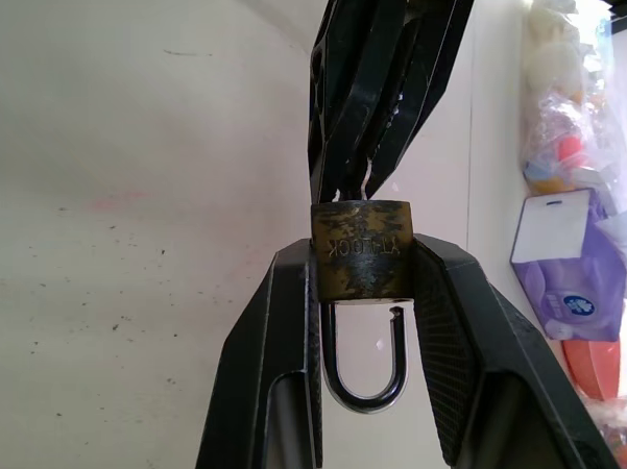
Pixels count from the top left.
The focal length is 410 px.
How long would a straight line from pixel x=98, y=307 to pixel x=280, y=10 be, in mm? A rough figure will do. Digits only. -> 155
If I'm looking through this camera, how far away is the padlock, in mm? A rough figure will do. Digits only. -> 94
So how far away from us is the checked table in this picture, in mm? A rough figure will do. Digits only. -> Checked table not visible
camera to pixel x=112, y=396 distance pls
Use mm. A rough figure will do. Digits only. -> 122
